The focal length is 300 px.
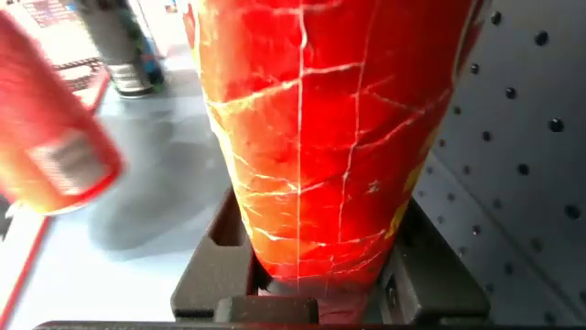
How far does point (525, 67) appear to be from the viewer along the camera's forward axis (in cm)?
12.8

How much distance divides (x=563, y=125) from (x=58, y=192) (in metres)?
0.277

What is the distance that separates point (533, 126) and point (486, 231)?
68 millimetres

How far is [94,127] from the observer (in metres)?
0.213

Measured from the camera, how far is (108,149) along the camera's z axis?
0.221 metres

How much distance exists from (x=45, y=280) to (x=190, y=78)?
27.4 centimetres

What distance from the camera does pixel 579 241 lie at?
12.1 cm

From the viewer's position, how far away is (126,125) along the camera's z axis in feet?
1.159

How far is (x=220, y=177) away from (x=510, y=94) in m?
0.233

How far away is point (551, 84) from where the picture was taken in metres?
0.118

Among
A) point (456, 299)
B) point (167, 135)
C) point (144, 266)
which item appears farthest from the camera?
point (167, 135)

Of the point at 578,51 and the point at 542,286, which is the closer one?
the point at 578,51

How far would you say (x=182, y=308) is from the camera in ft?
0.222

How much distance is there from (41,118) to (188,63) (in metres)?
0.277

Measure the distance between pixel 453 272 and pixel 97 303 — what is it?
0.773ft

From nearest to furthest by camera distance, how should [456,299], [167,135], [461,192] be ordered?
[456,299] < [461,192] < [167,135]

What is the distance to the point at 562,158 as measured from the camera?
4.71 inches

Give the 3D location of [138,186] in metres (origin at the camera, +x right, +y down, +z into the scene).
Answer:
(-0.146, 0.021, 0.286)

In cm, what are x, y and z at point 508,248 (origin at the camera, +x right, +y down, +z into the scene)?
(11.4, 4.4, 15.6)

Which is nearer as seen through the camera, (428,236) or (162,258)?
(428,236)

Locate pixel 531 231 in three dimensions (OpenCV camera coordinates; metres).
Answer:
(0.114, 0.031, 0.141)

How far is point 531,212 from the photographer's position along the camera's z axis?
0.455 feet

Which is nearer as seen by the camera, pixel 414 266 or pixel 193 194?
pixel 414 266
